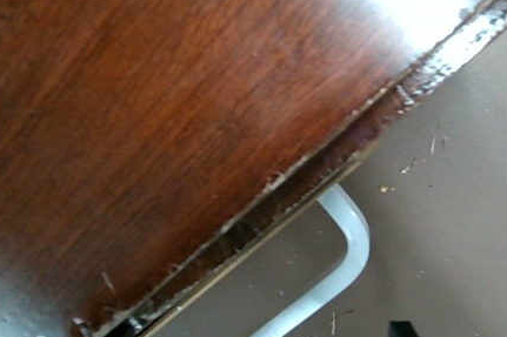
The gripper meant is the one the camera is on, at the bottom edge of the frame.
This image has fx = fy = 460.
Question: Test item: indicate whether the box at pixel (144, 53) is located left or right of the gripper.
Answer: left

